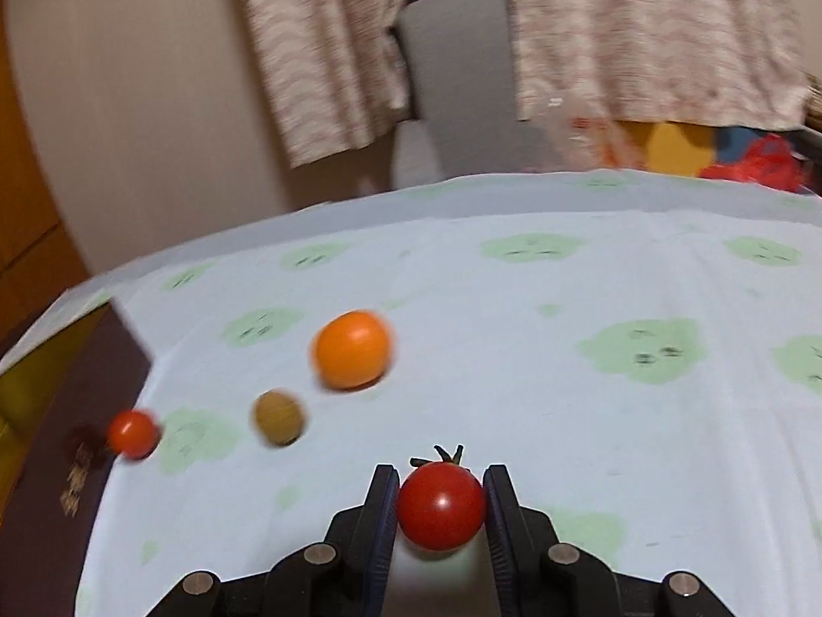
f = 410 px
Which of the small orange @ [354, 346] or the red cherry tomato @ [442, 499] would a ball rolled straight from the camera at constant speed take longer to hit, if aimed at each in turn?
the small orange
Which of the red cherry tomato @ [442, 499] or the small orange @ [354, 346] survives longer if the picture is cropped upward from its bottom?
the small orange
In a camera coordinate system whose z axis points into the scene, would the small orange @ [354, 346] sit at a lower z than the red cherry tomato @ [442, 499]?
no
